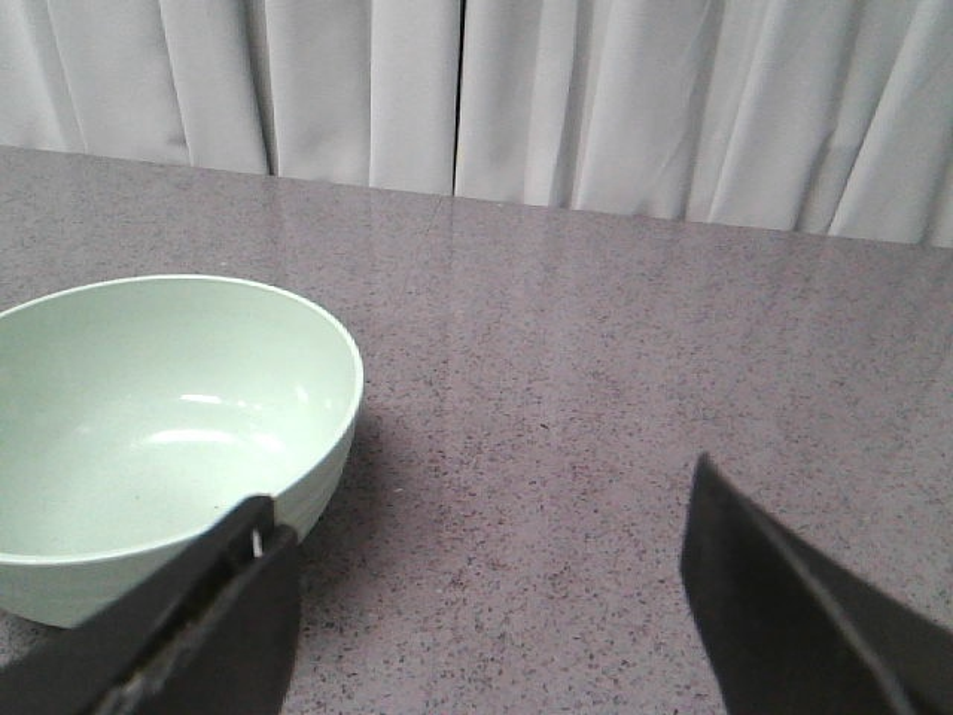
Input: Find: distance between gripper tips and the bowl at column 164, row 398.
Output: 35.2 cm
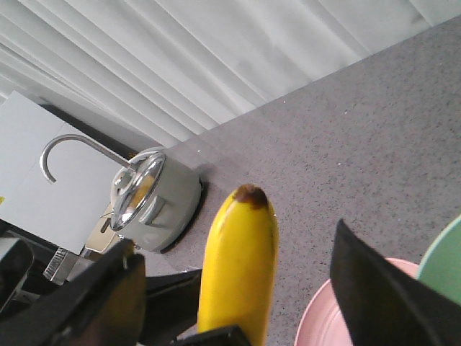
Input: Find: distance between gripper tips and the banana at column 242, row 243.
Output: 5.1 cm
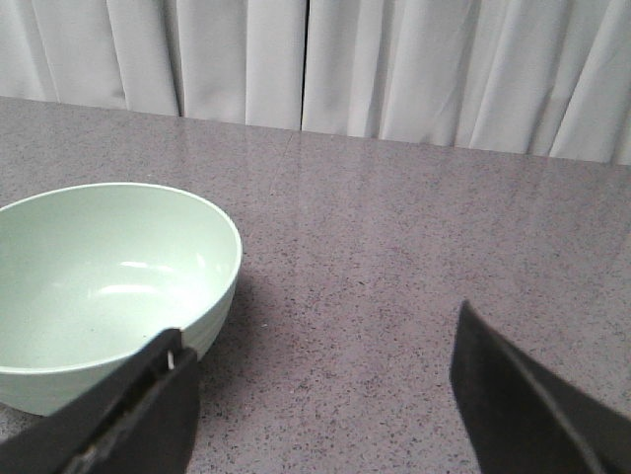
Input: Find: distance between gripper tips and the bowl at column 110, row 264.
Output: 35.2 cm
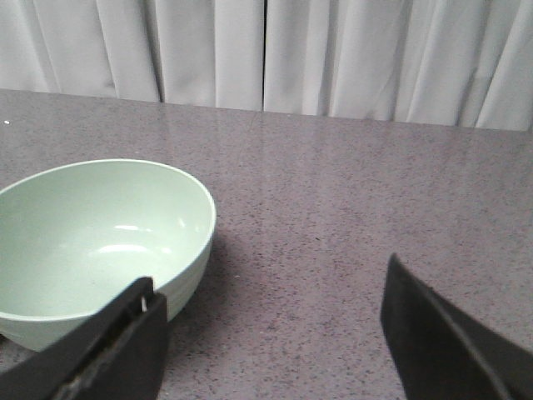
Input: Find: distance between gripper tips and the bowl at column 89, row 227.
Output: 35.1 cm
